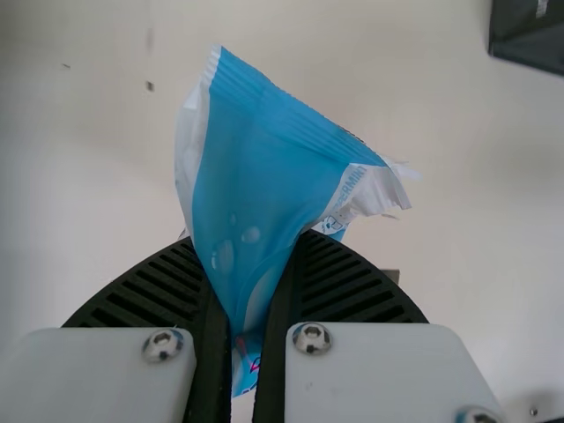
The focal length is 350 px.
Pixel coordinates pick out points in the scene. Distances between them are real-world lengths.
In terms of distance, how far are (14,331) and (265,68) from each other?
0.943ft

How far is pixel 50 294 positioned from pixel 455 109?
1.392ft

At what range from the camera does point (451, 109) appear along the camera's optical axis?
1.235 feet

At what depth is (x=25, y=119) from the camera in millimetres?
245

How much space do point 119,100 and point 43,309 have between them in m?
0.17

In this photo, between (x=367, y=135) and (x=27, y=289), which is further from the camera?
(x=367, y=135)

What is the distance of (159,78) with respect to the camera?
0.897 feet

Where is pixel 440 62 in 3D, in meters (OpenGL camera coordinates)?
(0.170, 0.155, -0.366)

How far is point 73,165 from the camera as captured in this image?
0.26m

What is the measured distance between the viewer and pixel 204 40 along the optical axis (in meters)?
0.28

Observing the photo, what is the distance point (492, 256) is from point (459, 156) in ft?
0.44

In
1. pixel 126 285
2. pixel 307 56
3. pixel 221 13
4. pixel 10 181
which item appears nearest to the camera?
pixel 126 285

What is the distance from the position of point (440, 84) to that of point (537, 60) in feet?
0.43

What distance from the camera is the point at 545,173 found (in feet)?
1.43

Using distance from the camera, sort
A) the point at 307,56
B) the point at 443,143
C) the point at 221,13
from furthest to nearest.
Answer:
the point at 443,143 → the point at 307,56 → the point at 221,13

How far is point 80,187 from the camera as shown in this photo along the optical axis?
26.1cm

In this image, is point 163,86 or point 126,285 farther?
point 163,86

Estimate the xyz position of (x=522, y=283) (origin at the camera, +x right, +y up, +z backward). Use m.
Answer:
(0.311, -0.100, -0.441)

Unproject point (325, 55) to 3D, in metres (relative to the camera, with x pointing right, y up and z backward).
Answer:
(0.041, 0.142, -0.321)

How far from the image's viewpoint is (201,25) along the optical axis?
0.28m

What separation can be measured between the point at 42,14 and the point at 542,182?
21.59 inches

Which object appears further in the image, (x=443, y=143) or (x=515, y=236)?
(x=515, y=236)

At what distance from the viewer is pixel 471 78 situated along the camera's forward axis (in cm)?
38.3
